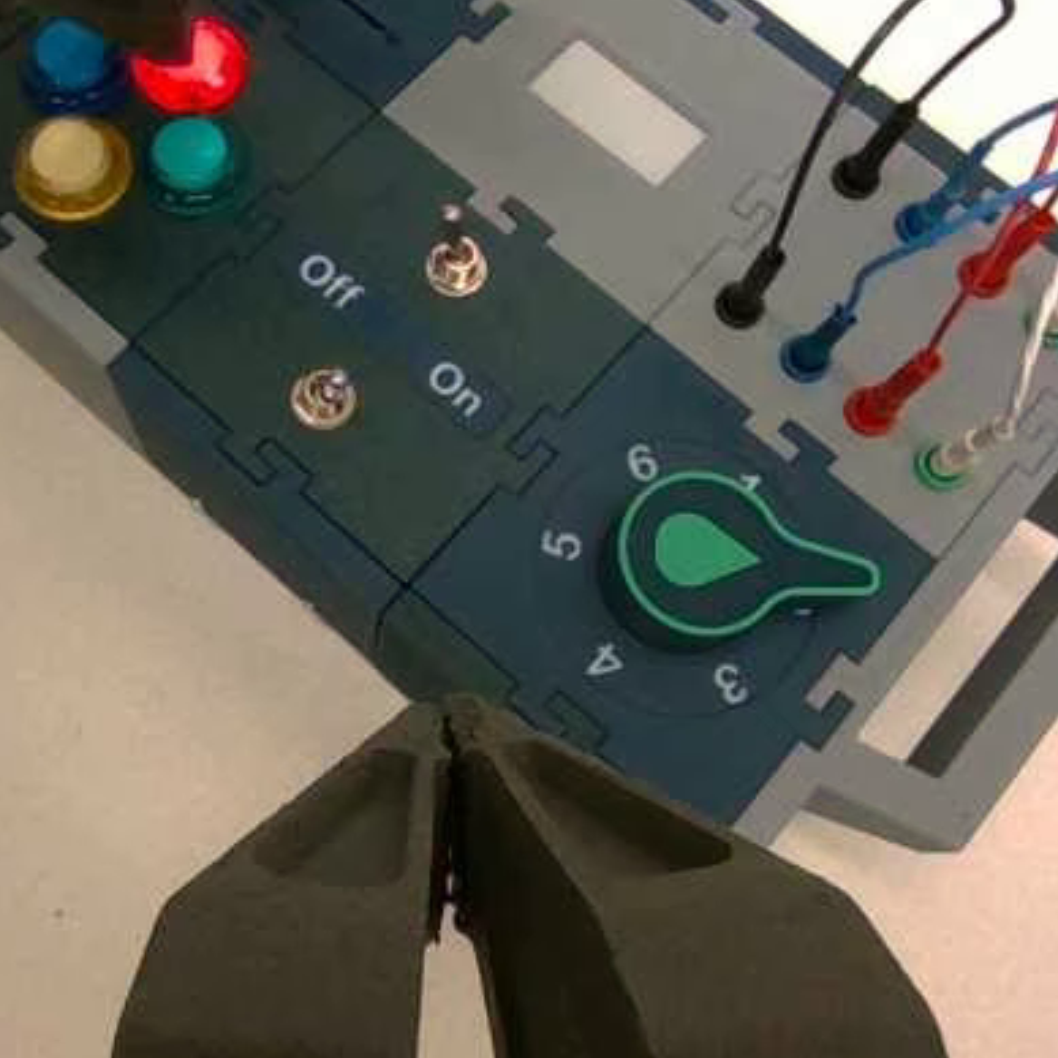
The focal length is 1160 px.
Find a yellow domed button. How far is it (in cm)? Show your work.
Pixel: (77, 150)
Opposite edges: (17, 169), (131, 169)
Apparent size = 131 - 17 = 114 px
Physical size ≈ 3.1 cm
Depth = focal length × physical size / apparent size = 1160 × 3.1 / 114 = 31.5 cm
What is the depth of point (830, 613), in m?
0.30
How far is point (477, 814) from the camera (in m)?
0.12
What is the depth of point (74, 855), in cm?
36.1
